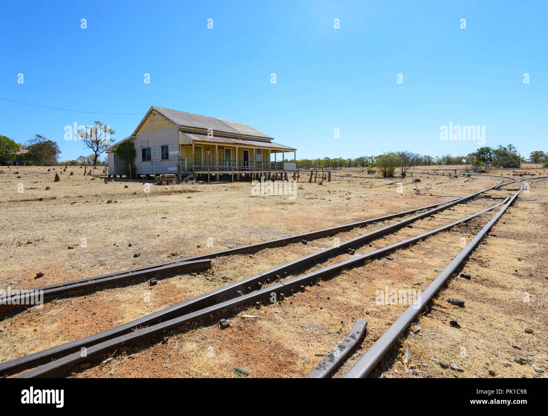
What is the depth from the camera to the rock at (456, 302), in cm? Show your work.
Opposite edges: (447, 299), (464, 304)
Physical span across the view ≈ 23.9 cm
Span in the image = √((464 − 447)² + (304 − 299)²) = 18 px
Focal length ≈ 280 px
Depth = focal length × physical span / span in the image = 280 × 23.9 / 18 = 371.8 cm
